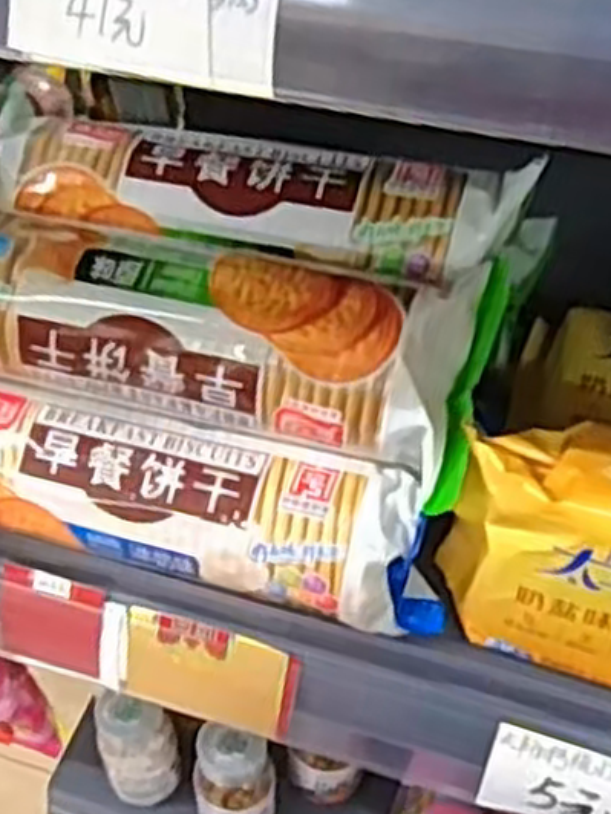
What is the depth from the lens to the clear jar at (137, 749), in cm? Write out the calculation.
Edge pixels: (137, 699), (137, 807)
True span across the line of sight: about 6.1 cm
Apparent span = 807 - 699 = 108 px
Focal length: about 1110 px
Distance from the camera = focal length * true span / apparent span = 1110 * 6.1 / 108 = 62.7 cm
